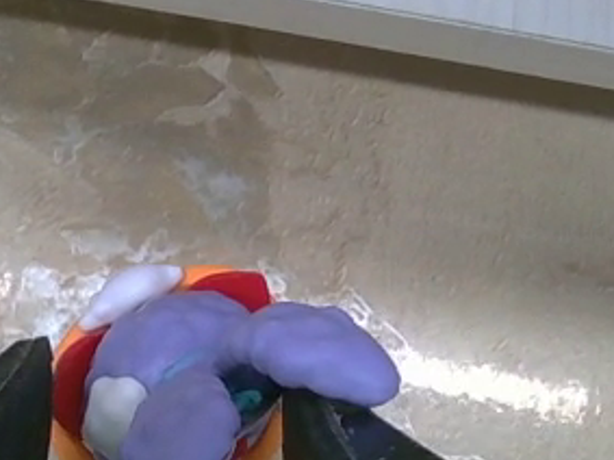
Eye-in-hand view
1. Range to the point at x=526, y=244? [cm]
22.9
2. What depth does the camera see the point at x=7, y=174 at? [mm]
213
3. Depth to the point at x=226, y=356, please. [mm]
138
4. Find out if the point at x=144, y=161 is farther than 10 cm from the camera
Yes
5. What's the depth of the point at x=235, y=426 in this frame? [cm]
12.6
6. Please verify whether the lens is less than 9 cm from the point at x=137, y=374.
No
